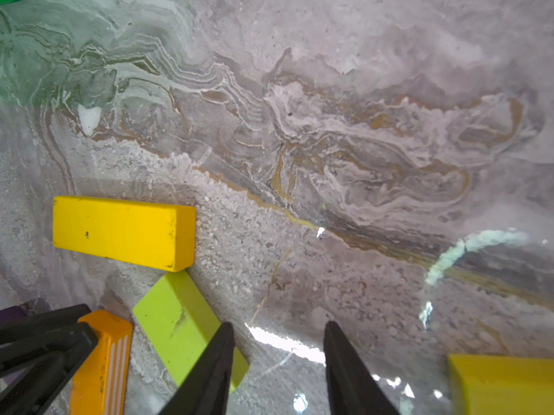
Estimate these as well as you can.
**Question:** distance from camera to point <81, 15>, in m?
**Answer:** 0.145 meters

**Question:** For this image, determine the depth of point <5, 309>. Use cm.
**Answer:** 17.1 centimeters

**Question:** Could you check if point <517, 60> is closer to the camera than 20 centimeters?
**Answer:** Yes

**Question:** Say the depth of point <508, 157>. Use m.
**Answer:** 0.084 meters

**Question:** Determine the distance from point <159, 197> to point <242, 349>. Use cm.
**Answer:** 9.0 centimeters

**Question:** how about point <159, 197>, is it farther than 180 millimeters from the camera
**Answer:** No

